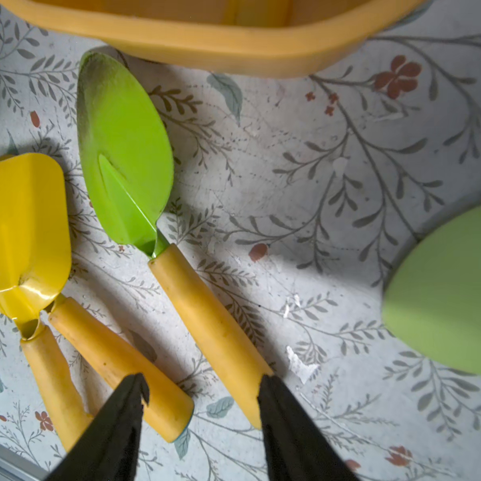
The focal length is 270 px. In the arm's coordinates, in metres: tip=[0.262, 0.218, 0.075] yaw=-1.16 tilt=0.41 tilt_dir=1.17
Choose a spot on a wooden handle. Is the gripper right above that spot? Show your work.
Wooden handle: pixel (238, 364)
Spot straight below the gripper: (230, 327)
Error right in the image ~ 0.005 m
Error up in the image ~ -0.016 m
Image right, in the arm's axes = (cos(yaw), sin(yaw)) = (cos(-1.16), sin(-1.16)) = (0.399, -0.917)
Image up, in the arm's axes = (-sin(yaw), cos(yaw)) = (0.917, 0.399)
Move = error right * image right + error up * image up = 0.005 * (0.399, -0.917) + (-0.016) * (0.917, 0.399) = (-0.013, -0.011) m
Target = tip + move = (0.262, 0.218) + (-0.013, -0.011) = (0.249, 0.207) m
Distance to move = sqrt((-0.013)**2 + (-0.011)**2) = 0.017 m
Lined up (within 0.02 m)? 0.017 < 0.02, so yes
